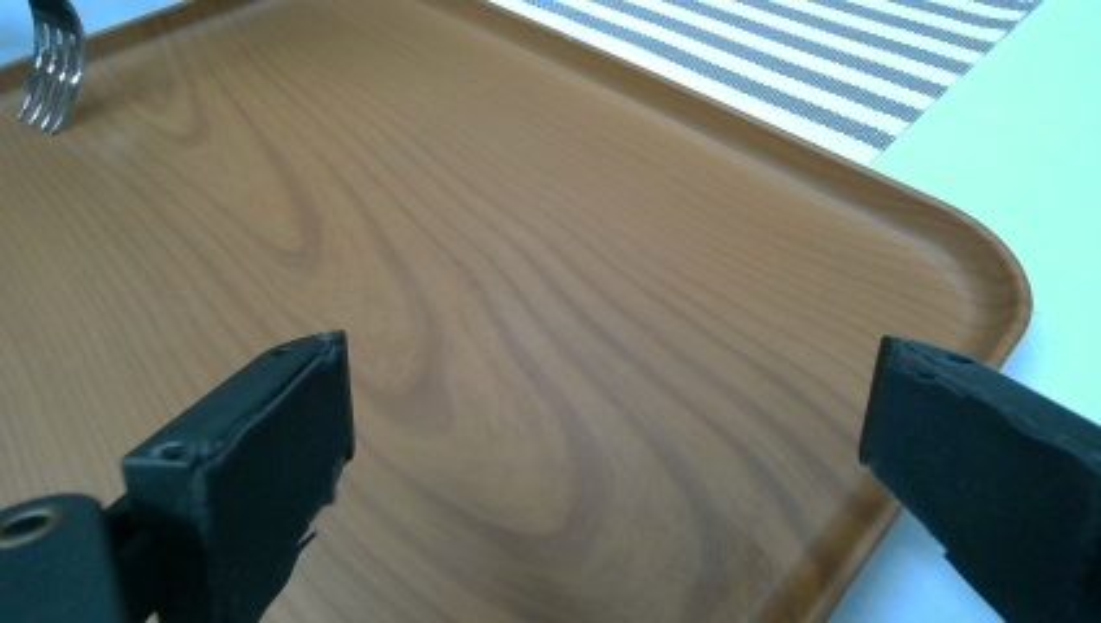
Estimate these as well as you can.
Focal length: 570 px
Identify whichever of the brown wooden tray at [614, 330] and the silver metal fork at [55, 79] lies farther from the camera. the silver metal fork
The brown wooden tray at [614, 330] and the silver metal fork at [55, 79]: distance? 0.278 m
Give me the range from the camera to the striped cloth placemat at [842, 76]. 0.238 m
